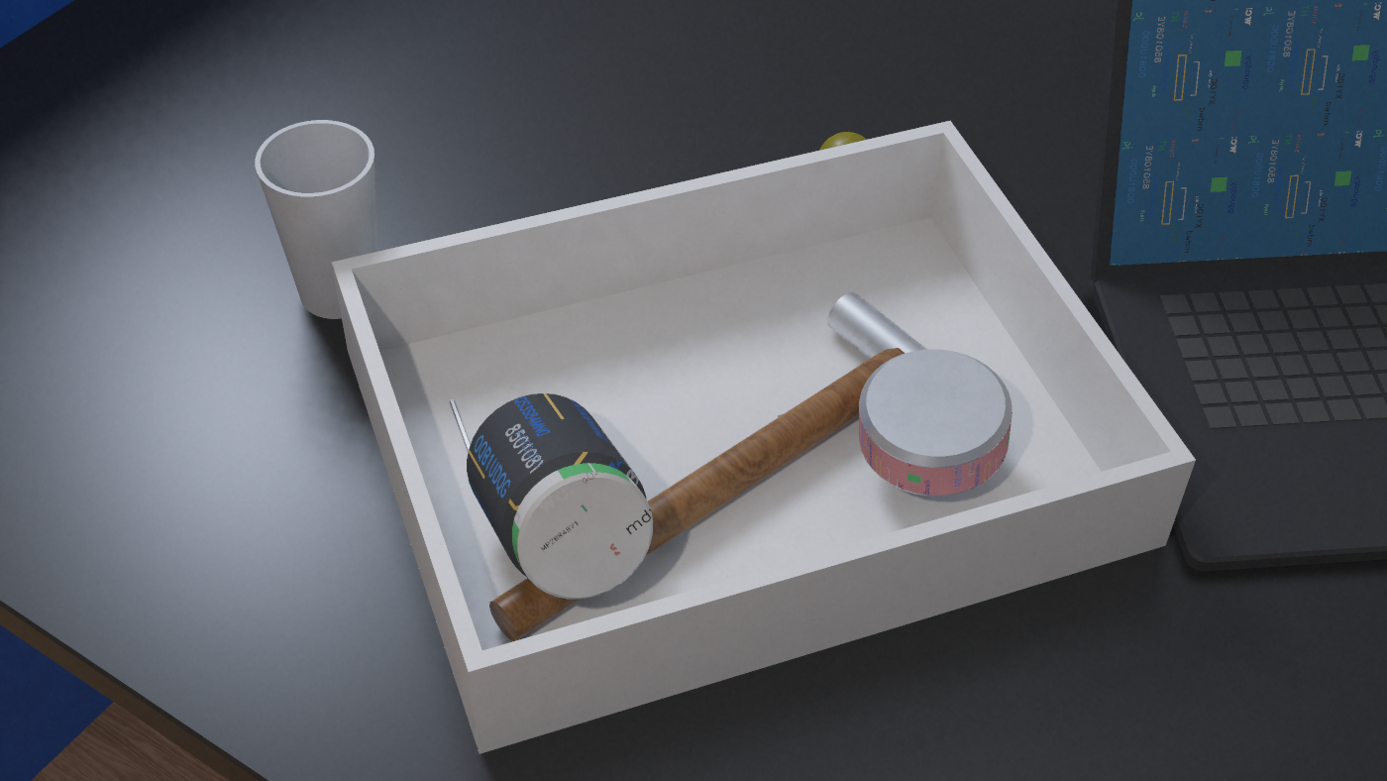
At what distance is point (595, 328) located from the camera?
1107 mm

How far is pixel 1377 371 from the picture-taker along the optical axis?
108.2 cm

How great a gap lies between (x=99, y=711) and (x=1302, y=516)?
1220 millimetres

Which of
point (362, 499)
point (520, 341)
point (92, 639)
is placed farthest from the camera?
point (520, 341)

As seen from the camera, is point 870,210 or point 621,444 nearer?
point 621,444

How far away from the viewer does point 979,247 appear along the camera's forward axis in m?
1.120

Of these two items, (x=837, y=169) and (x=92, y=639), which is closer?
(x=92, y=639)

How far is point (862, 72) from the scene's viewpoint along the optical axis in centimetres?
129.0

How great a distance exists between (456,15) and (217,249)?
0.289m

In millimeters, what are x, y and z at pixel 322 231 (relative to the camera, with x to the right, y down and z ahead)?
(-218, -94, 1048)

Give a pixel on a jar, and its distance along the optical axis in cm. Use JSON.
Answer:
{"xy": [560, 496], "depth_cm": 88.8}

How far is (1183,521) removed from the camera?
1001 millimetres

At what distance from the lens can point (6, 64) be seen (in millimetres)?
1278

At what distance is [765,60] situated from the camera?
51.08 inches

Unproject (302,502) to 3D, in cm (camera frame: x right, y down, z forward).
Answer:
(-22.3, 6.3, 101.4)

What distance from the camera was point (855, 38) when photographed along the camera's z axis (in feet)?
4.324

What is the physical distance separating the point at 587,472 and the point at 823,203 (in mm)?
323

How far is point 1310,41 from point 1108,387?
0.263 meters
